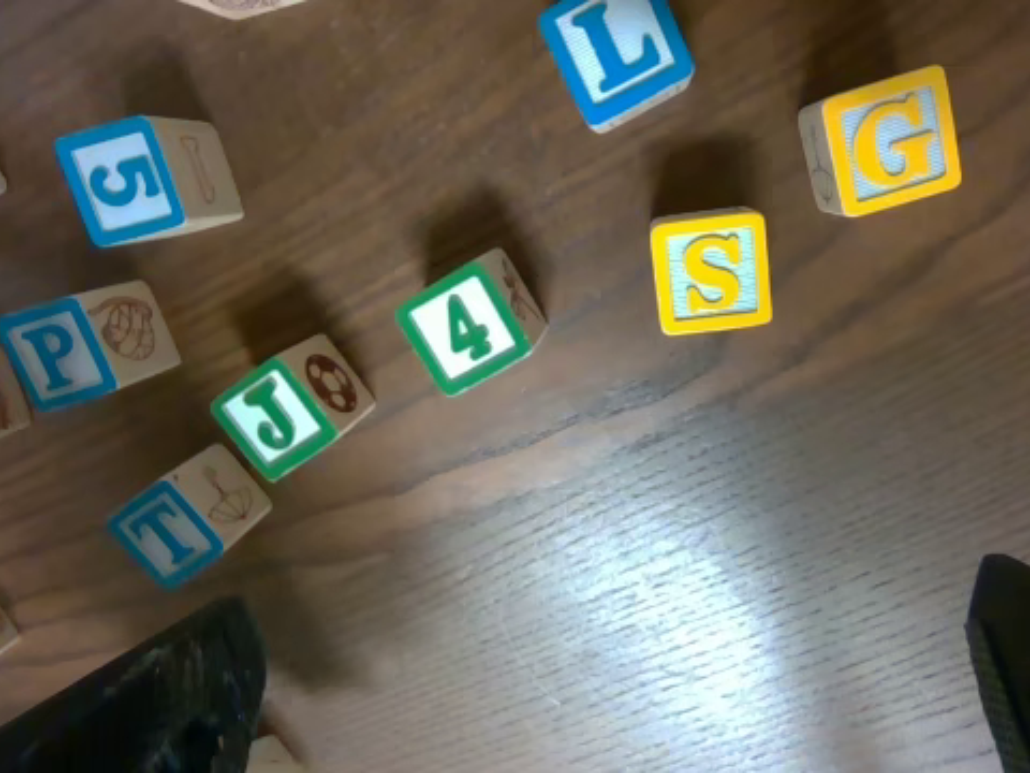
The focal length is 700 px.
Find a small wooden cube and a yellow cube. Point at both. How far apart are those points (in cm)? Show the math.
Small wooden cube: at (144, 164), depth ~ 18.8 cm
Yellow cube: at (709, 245), depth ~ 18.2 cm
Difference in the image plane ~ 15.5 cm
Depth difference = 18.8 - 18.2 = 0.6 cm
Distance = sqrt(difference in the image plane**2 + depth difference**2) = sqrt(15.5**2 + 0.6**2) = 15.5 cm
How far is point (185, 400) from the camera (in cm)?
24.1
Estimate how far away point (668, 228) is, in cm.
18.3
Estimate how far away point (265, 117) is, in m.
0.212
